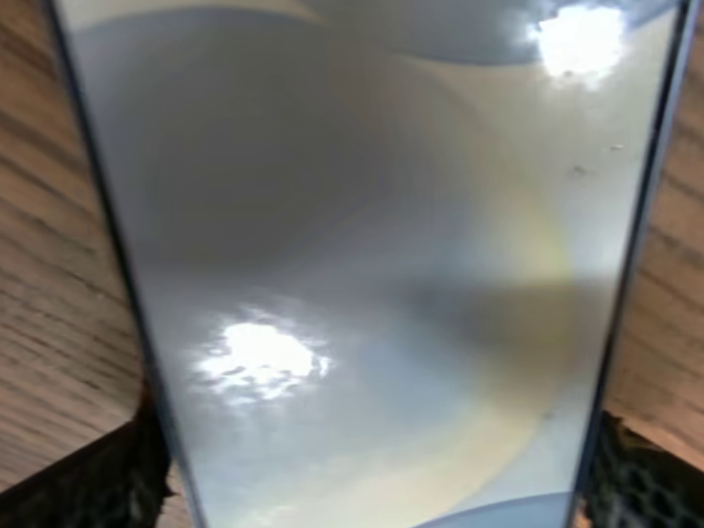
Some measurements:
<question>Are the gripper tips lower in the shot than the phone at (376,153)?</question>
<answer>yes</answer>
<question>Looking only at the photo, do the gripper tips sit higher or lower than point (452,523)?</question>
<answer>higher</answer>
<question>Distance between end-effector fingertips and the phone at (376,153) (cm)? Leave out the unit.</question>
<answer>5.6</answer>
